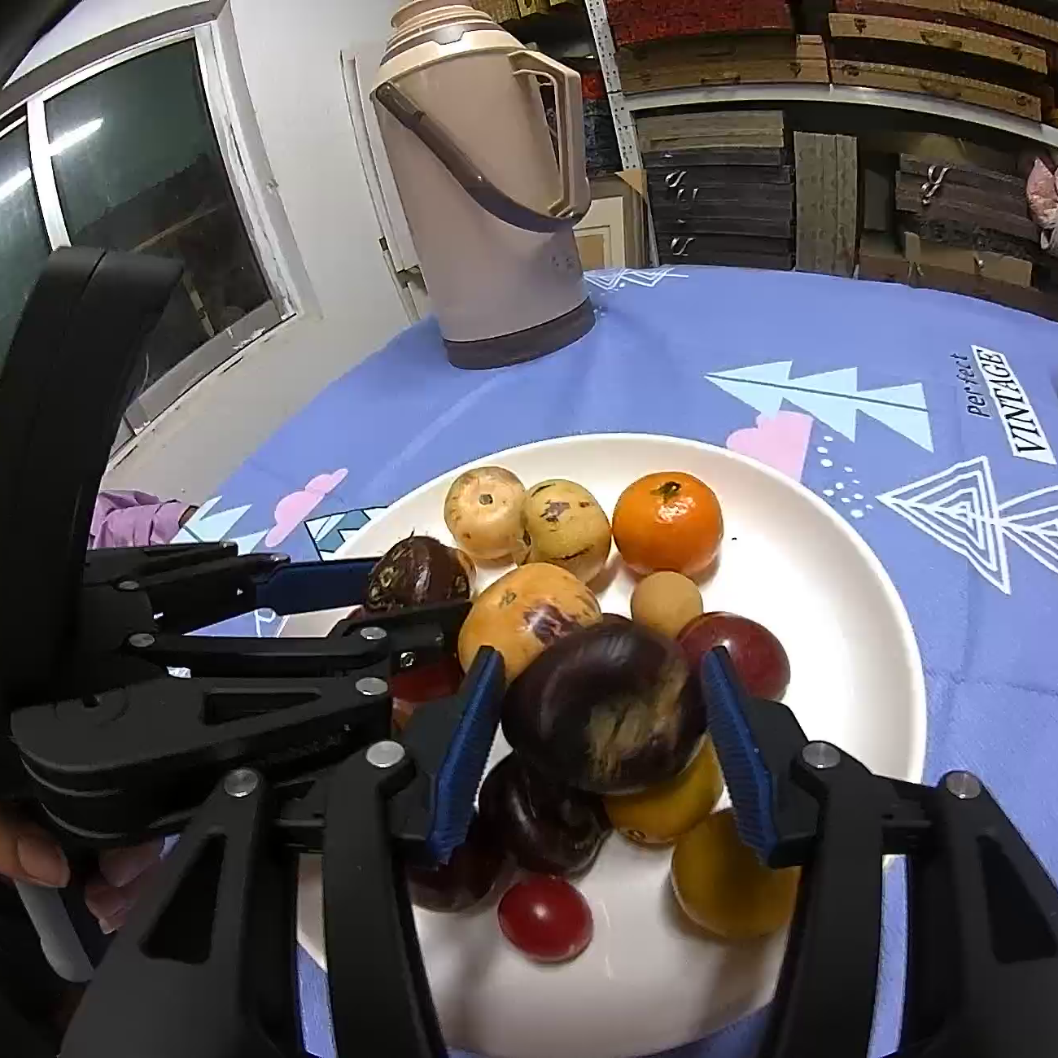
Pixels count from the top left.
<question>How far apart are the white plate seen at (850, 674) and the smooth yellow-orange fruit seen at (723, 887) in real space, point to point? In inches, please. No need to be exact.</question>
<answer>about 3 inches</answer>
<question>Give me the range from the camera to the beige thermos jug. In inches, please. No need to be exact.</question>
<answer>about 13 inches</answer>
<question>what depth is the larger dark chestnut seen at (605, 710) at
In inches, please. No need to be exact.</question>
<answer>about 4 inches</answer>
